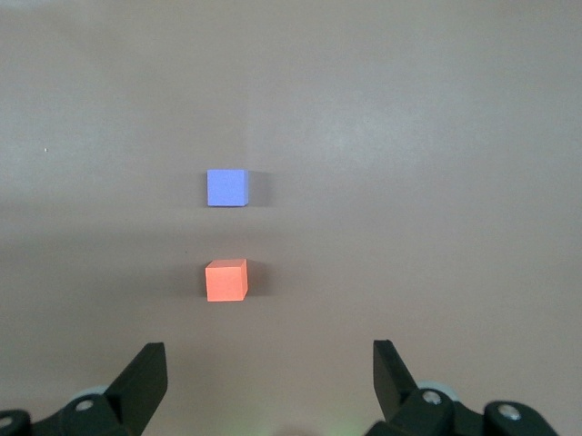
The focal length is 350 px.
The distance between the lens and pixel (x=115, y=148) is 64 centimeters.
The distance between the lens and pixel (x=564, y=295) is 65 centimeters.
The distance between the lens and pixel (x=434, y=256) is 65 centimeters.
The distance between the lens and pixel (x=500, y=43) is 60 centimeters.
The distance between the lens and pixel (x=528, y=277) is 65 centimeters.
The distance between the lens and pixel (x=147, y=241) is 66 centimeters.
